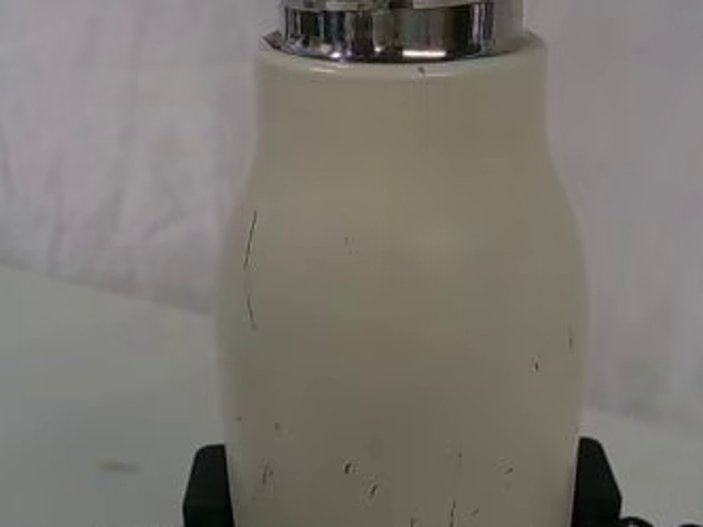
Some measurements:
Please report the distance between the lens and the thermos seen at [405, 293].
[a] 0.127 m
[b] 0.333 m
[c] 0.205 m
a
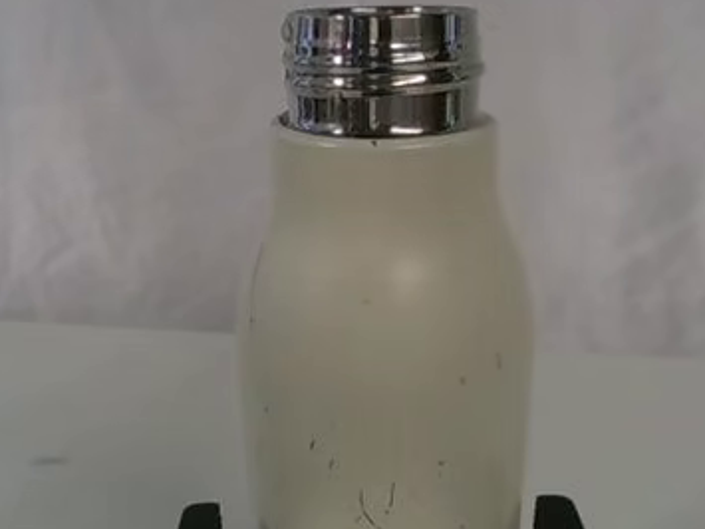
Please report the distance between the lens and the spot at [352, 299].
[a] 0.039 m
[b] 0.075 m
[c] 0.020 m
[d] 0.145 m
d
